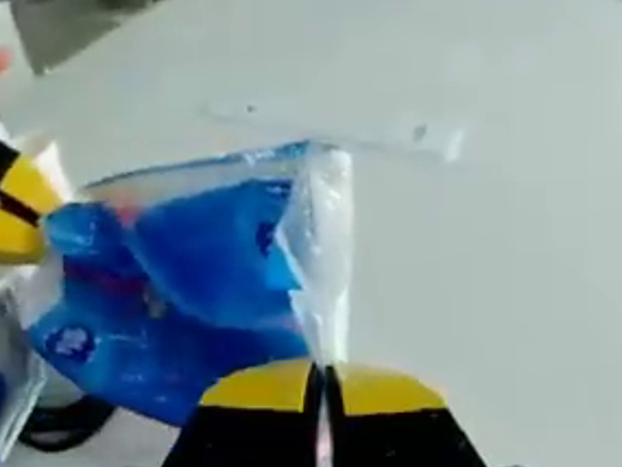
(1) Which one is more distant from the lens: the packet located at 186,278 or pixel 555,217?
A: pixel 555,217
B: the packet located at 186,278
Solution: A
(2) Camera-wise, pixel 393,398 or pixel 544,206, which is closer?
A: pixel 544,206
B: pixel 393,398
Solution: B
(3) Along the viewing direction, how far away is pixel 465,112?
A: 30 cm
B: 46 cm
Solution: B
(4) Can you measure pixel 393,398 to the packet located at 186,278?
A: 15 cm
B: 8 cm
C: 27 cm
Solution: B
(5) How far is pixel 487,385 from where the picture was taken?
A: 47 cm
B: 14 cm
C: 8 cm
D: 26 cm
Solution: D
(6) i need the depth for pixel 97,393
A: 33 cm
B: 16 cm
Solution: B
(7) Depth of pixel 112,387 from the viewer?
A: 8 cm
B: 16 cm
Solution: B
